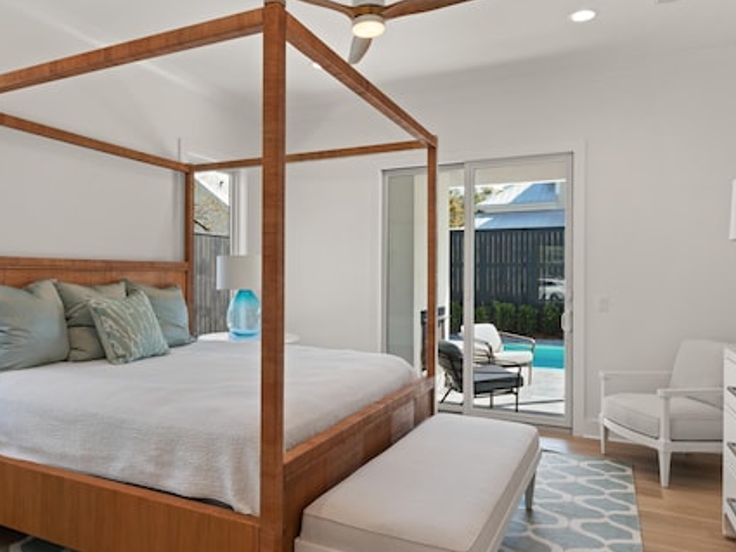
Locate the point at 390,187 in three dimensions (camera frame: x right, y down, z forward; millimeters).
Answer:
(196, -820, 5302)

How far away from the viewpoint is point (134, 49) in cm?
194

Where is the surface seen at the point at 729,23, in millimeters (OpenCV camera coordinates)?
(2270, -1594, 3769)

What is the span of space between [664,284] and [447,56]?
7.52 feet

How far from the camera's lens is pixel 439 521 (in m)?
1.78

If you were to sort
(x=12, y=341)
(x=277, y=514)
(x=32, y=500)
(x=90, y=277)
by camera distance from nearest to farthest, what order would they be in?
(x=277, y=514) → (x=32, y=500) → (x=12, y=341) → (x=90, y=277)

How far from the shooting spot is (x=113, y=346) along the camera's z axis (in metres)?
2.95

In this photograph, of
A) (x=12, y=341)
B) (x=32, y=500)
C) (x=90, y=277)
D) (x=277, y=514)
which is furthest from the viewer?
(x=90, y=277)

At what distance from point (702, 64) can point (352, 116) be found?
2.72m

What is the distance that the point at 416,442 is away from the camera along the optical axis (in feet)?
8.28

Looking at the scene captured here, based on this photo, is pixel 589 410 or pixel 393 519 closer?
pixel 393 519

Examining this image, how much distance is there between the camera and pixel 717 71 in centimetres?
414

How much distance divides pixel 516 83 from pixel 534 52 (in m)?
0.46

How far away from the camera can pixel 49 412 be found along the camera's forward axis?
7.33 ft

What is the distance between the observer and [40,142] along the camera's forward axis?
10.9 feet

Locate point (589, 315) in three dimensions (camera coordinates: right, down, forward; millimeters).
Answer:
(1675, 306, 4441)

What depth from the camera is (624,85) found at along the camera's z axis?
437 cm

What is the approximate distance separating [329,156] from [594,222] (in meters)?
2.08

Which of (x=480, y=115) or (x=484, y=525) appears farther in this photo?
(x=480, y=115)

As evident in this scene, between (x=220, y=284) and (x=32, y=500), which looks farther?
(x=220, y=284)

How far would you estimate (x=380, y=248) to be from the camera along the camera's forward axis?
522 centimetres

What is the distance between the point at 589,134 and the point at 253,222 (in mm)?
2953

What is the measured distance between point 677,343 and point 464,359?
1.56 metres
